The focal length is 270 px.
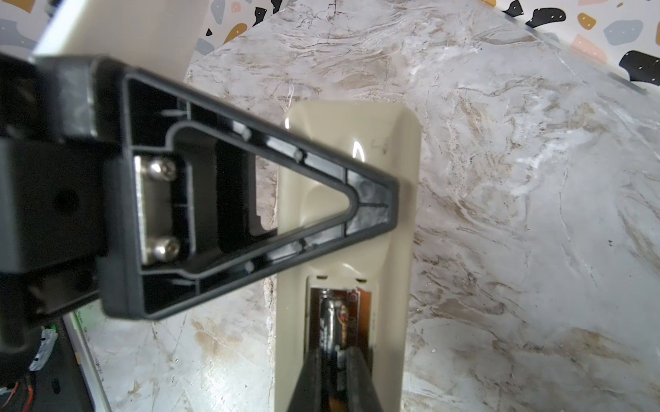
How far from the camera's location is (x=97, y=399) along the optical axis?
260 mm

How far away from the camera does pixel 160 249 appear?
0.076 m

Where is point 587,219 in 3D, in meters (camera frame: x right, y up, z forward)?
(0.288, -0.014, 0.297)

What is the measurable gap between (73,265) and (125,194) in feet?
0.081

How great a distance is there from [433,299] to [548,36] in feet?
1.464

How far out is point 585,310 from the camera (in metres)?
0.260

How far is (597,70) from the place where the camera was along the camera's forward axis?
0.385 m

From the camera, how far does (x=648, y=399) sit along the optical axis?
0.751 ft

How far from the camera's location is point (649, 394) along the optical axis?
0.231m

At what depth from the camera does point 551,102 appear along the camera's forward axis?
0.365 metres

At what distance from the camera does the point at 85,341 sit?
11.12 inches

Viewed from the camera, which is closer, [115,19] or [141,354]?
[115,19]

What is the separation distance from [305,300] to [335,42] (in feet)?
1.469

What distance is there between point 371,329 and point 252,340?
0.219m

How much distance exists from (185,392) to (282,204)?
0.867ft

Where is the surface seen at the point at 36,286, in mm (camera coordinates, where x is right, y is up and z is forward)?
(-72, -18, 67)

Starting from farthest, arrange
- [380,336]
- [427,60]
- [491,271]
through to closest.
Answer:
[427,60], [491,271], [380,336]

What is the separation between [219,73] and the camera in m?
0.432

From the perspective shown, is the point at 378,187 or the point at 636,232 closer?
the point at 378,187

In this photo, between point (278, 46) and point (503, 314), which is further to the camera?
point (278, 46)

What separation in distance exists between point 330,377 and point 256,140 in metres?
0.074

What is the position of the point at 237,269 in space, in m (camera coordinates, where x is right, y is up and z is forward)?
(-0.028, -0.018, 0.081)

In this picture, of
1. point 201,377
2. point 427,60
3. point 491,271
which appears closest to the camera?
point 201,377
